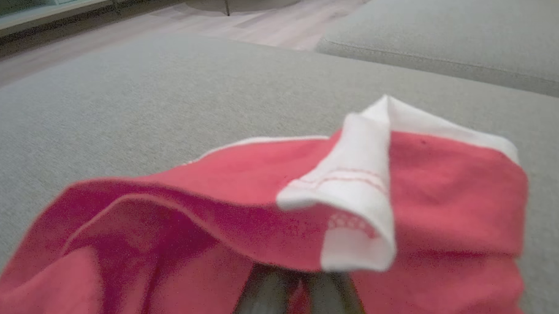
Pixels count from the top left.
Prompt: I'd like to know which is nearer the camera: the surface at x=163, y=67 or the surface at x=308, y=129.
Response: The surface at x=308, y=129

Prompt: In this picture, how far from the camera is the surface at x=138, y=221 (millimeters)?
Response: 101 millimeters

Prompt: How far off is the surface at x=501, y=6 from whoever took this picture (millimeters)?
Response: 555 millimeters

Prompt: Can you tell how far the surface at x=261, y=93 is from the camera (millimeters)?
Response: 283 millimeters

